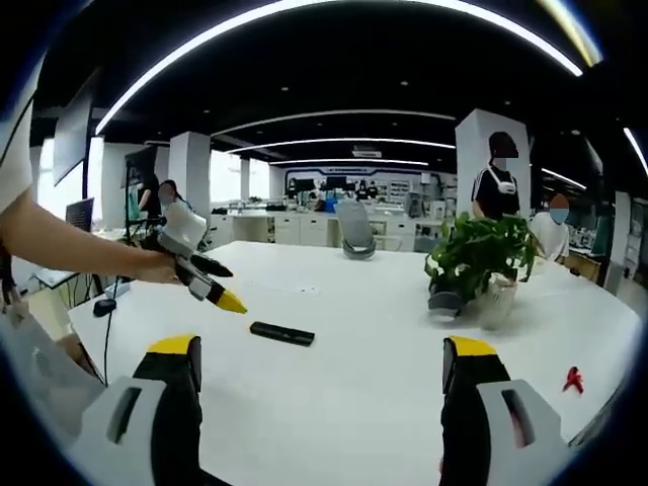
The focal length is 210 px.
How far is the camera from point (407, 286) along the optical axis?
71.0 centimetres

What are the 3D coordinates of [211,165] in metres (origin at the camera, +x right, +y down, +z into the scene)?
(-2.749, -1.908, 4.522)

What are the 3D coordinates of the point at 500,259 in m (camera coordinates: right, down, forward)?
(0.483, 0.046, 0.430)

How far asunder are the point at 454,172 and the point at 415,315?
17.915 ft

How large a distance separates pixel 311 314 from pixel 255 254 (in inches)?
25.35

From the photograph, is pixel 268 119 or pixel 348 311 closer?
pixel 348 311

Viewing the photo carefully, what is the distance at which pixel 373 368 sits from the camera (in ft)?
1.142

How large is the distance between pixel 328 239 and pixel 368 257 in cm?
191.5

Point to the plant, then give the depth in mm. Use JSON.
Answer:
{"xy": [481, 253], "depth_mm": 454}

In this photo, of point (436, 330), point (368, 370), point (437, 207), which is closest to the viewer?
point (368, 370)

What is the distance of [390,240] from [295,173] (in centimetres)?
327.0

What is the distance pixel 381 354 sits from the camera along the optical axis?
0.384 meters

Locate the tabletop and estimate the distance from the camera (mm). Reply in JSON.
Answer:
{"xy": [354, 395], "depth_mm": 284}

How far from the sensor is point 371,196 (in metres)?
4.636

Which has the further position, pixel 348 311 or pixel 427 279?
pixel 427 279

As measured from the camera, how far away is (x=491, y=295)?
39.8 cm

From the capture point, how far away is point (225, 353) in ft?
1.203

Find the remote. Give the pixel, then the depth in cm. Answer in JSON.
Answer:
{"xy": [282, 333], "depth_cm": 43.8}

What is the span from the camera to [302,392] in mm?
292

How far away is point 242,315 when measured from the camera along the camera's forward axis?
0.523 m
